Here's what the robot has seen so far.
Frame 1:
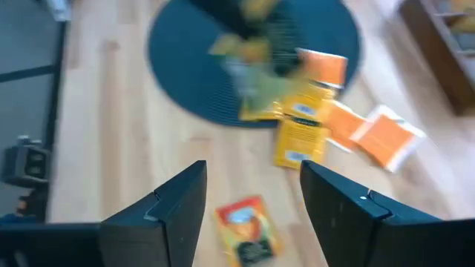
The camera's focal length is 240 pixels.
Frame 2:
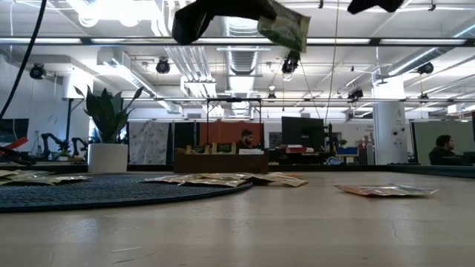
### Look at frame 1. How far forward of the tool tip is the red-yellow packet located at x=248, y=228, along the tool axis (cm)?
around 14.2 centimetres

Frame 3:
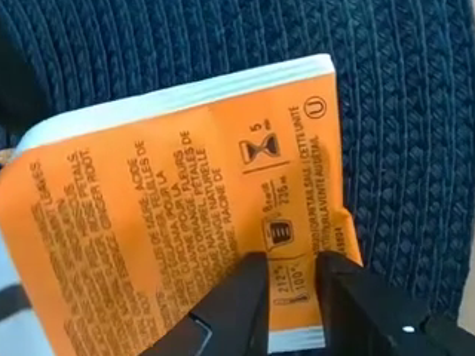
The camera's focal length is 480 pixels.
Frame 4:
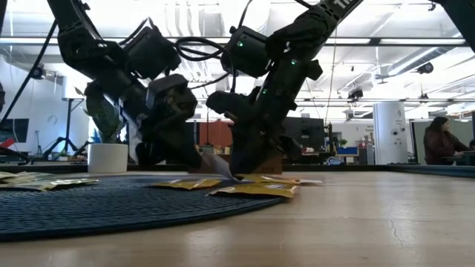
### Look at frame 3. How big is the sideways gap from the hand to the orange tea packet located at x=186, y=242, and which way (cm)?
left by 2.5 centimetres

